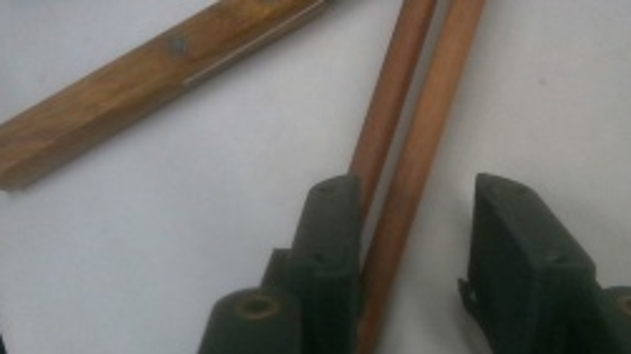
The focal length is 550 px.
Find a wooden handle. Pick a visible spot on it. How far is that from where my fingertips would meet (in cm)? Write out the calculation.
Where the fingertips would meet: at (409, 212), depth ≈ 11.2 cm
Wooden handle: at (101, 104), depth ≈ 13.5 cm
Forward = object depth - fingertip depth = 13.5 - 11.2 = 2.3 cm
Right of the fingertips ≈ -7.5 cm
Down from the fingertips ≈ -2.6 cm
Total distance = √(forward² + right² + down²) = √(2.3² + (-7.5)² + (-2.6)²) = 8.3 cm
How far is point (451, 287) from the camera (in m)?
0.115
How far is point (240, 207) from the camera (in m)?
0.131
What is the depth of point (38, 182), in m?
0.146
